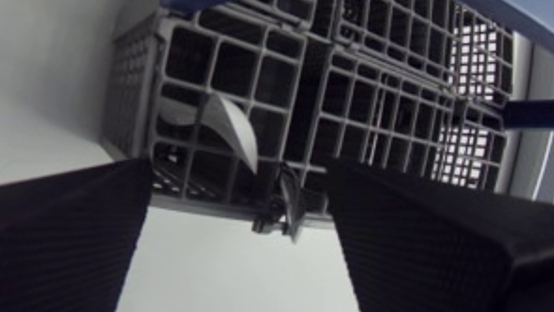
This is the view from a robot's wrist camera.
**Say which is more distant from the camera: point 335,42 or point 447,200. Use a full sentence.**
Given point 335,42 and point 447,200, the farther one from the lens is point 335,42.

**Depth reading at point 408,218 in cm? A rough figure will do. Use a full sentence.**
Seen from the camera, point 408,218 lies at a depth of 7 cm.

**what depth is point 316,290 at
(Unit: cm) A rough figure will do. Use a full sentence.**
In camera coordinates, point 316,290 has a depth of 34 cm.

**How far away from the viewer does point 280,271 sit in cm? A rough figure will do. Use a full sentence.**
From the lens, point 280,271 is about 32 cm away.

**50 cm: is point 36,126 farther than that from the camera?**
no

